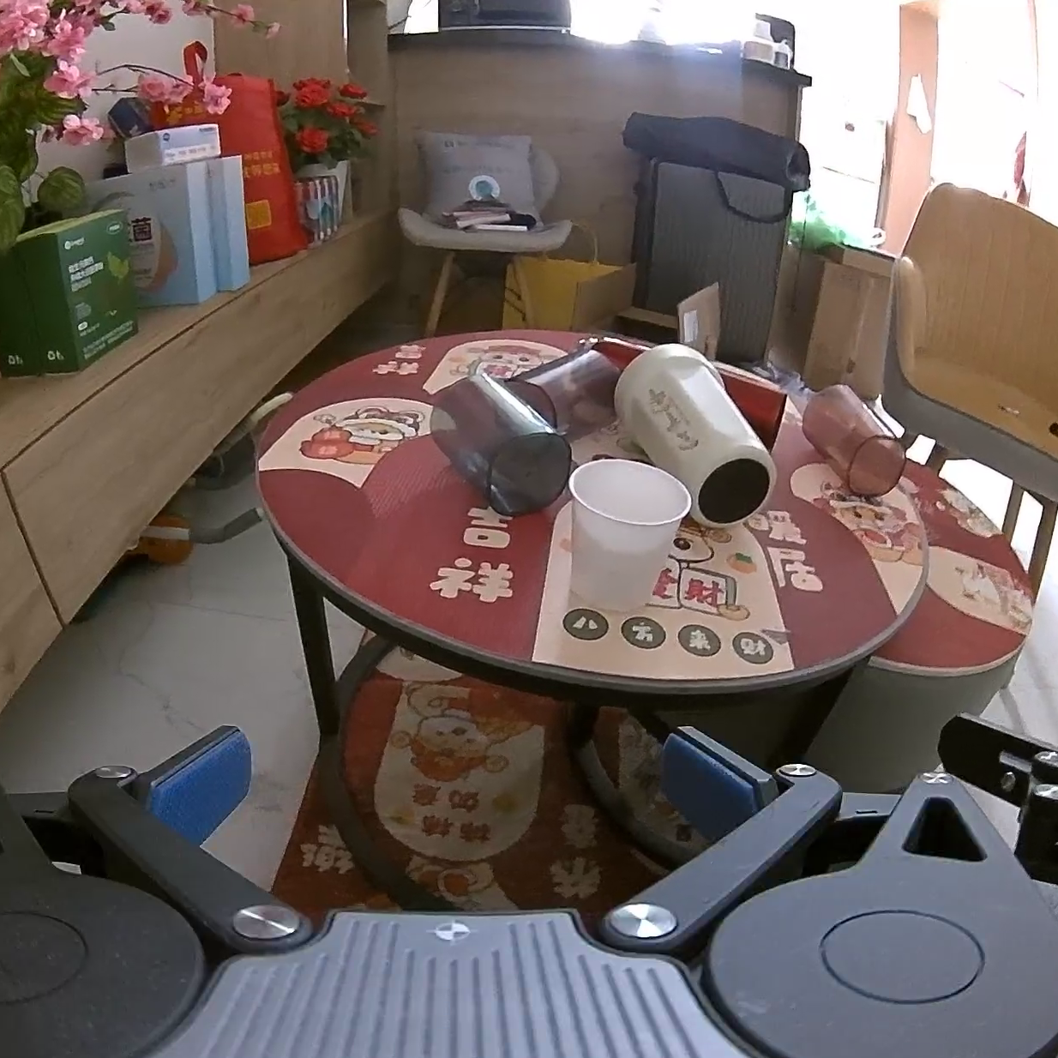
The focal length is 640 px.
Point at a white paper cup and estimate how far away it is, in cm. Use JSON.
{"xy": [637, 497], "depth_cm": 35.5}
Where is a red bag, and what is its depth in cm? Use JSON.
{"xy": [251, 129], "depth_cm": 96.0}
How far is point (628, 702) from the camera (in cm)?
32.5
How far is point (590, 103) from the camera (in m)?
1.57
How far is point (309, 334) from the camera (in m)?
1.35
